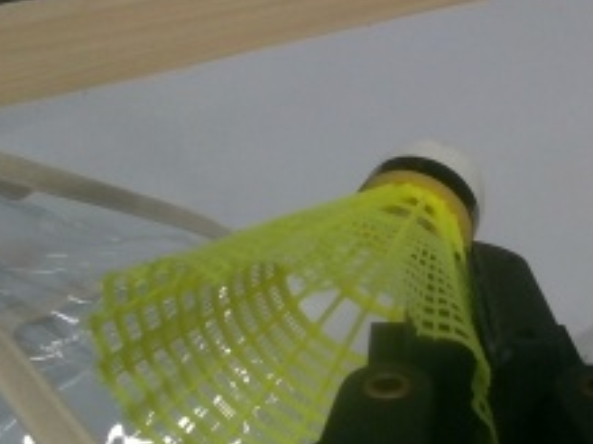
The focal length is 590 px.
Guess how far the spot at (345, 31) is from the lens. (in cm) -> 44.0 cm or so.
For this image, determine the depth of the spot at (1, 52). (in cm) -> 43.6 cm or so.
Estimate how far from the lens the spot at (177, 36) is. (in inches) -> Its depth is about 17.9 in.
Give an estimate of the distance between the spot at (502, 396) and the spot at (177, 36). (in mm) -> Roughly 426 mm.
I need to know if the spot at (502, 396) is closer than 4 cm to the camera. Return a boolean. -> false
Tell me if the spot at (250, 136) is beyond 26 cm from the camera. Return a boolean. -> true
